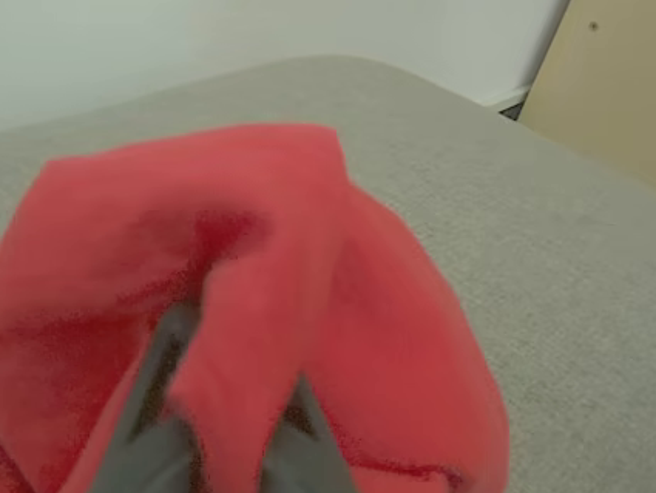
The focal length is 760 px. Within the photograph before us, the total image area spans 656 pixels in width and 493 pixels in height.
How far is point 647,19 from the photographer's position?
1.18 m

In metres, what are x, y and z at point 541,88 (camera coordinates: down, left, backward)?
(-0.251, -0.337, -1.299)

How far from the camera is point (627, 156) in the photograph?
124.0cm

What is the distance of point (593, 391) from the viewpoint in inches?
14.04

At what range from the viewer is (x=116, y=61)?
634 millimetres

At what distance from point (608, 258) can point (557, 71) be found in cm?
86.5

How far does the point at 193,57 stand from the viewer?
709 mm

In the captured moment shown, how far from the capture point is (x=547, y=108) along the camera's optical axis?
1.30 meters

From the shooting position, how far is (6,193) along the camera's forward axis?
35.1cm

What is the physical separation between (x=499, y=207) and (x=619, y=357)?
13.9 centimetres

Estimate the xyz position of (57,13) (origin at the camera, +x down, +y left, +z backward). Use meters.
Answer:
(-0.182, 0.207, -0.565)

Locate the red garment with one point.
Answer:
(283, 227)

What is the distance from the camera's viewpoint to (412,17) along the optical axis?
3.225 ft
